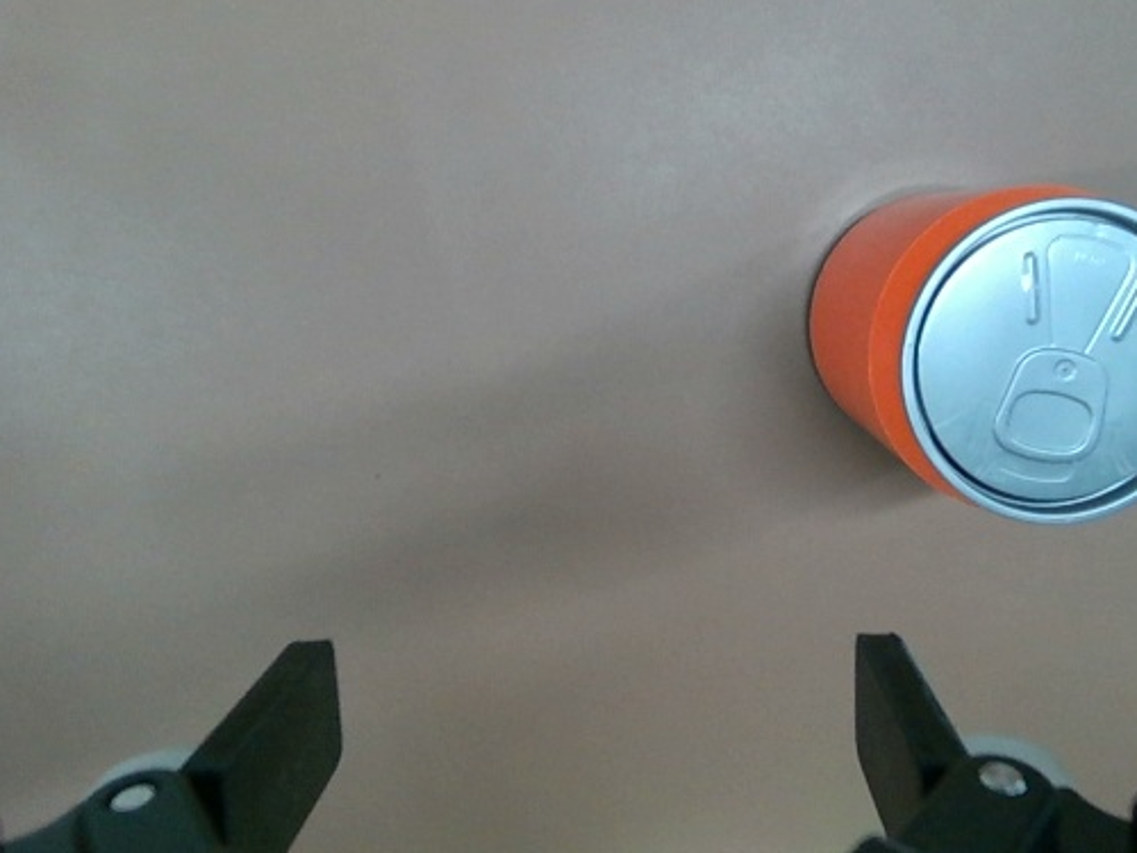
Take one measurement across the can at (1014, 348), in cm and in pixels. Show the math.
Physical size ≈ 16.3 cm
Edge pixels: (962, 497), (1070, 190)
Size in the image = sqrt((1070 - 962)^2 + (497 - 190)^2) = 325 px
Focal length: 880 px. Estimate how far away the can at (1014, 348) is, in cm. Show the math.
Distance from the camera = focal length * physical size / size in the image = 880 * 16.3 / 325 = 44.1 cm
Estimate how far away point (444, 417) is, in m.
0.644
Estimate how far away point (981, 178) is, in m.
0.623
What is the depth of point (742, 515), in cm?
65.7
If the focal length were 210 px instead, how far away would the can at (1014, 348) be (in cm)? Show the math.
Distance from the camera = focal length * physical size / size in the image = 210 * 16.3 / 325 = 10.5 cm
